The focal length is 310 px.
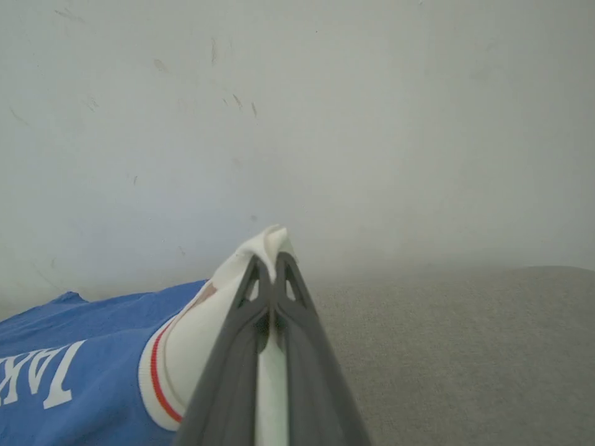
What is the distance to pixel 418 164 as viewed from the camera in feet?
1.334

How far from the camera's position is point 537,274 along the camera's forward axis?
374 mm

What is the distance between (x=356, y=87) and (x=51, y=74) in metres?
0.354

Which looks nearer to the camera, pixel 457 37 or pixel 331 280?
pixel 457 37

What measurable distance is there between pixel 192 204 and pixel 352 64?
271 millimetres

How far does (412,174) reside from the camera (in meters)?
0.414

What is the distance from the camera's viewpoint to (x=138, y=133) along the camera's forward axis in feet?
1.205

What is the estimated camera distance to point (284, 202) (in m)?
0.429

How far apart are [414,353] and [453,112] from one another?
0.903 feet

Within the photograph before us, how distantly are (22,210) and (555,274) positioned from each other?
0.719 meters

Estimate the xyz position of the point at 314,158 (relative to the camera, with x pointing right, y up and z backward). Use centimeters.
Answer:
(2.0, 8.3, -39.6)

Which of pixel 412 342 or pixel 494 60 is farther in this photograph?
pixel 494 60

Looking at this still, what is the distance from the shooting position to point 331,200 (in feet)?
1.410

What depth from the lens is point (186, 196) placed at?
0.417 m

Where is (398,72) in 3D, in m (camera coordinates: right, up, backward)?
(0.111, 0.168, -0.347)

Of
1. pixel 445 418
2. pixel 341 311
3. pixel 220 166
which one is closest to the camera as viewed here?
pixel 445 418

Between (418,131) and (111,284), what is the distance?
530 mm

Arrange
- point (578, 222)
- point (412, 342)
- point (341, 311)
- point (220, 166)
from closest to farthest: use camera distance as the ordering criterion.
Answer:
point (412, 342) → point (341, 311) → point (220, 166) → point (578, 222)

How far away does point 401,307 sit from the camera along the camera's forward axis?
0.335 metres

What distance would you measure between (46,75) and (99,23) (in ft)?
0.310

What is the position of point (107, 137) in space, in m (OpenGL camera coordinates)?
(-0.242, 0.109, -0.367)

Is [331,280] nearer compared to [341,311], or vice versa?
[341,311]

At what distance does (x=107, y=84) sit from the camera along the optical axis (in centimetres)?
33.4
